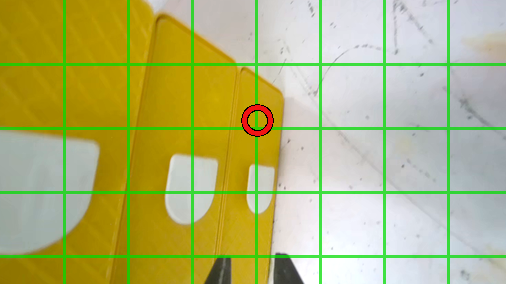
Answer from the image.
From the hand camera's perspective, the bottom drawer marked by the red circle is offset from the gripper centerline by 0.8 cm up.
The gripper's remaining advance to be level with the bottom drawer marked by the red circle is 12.6 cm.
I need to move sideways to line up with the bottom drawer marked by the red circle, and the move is 0.5 cm to the right.
